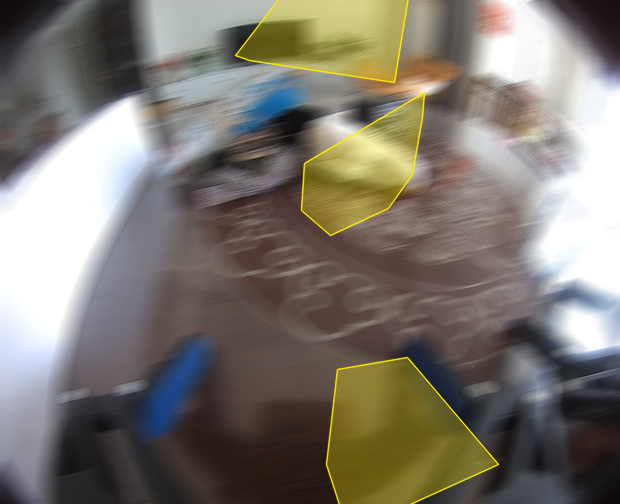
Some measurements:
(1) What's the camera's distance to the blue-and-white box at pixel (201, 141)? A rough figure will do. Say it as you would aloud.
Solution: One hundred sixty-six millimetres
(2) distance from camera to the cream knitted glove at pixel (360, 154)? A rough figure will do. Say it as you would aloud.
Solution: One hundred fifty-nine millimetres
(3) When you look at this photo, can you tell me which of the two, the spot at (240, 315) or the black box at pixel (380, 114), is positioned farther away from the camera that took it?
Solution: The black box at pixel (380, 114)
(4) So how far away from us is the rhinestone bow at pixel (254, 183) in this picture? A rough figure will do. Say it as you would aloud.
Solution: One hundred sixty-five millimetres
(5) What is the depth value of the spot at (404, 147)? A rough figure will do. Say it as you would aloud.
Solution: Two hundred forty-six millimetres
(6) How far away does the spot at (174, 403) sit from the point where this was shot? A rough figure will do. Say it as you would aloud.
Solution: Seventy-two millimetres
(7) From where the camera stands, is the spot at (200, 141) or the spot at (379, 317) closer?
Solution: The spot at (379, 317)
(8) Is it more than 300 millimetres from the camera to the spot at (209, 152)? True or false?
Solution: False
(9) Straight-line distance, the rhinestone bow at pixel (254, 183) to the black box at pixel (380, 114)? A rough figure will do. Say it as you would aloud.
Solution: One hundred thirty-eight millimetres
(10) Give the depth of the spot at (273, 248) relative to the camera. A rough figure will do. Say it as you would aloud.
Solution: One hundred fifty millimetres
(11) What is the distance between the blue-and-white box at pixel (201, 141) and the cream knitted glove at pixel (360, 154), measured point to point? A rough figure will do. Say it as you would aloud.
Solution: One hundred thirty millimetres
